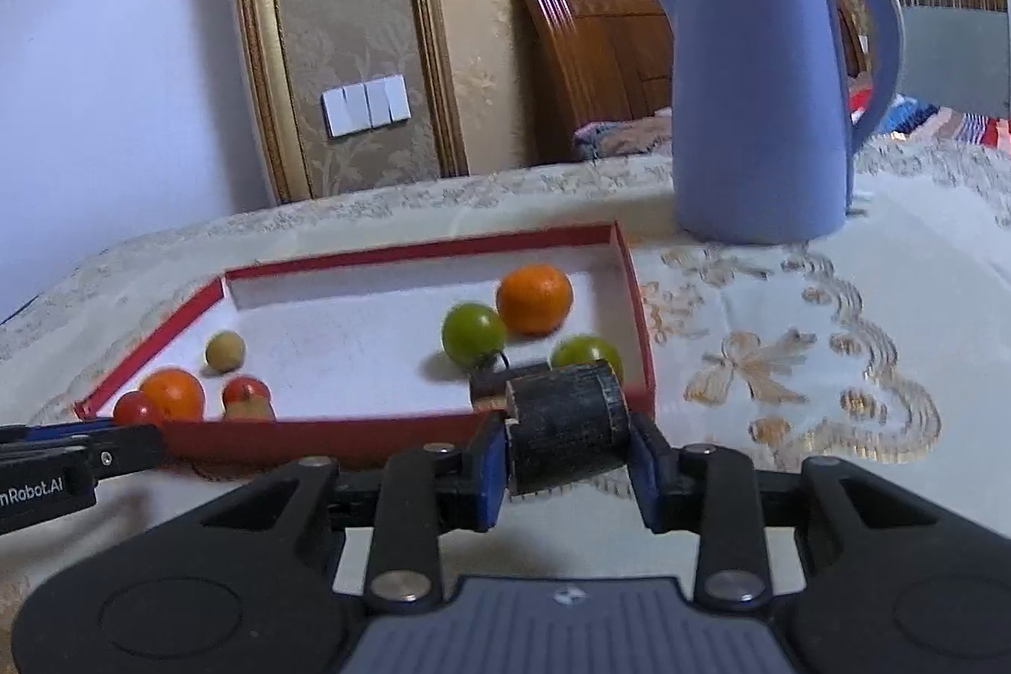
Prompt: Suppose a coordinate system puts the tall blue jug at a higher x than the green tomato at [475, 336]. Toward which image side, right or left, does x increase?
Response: Right

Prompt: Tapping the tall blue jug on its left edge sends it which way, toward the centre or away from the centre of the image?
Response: Away from the centre

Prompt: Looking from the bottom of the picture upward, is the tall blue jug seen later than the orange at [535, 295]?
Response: Yes

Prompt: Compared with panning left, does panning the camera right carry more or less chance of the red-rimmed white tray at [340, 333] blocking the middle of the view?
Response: Less

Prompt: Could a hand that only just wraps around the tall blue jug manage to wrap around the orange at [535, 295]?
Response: Yes

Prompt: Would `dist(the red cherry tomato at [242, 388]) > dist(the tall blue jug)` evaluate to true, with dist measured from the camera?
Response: No

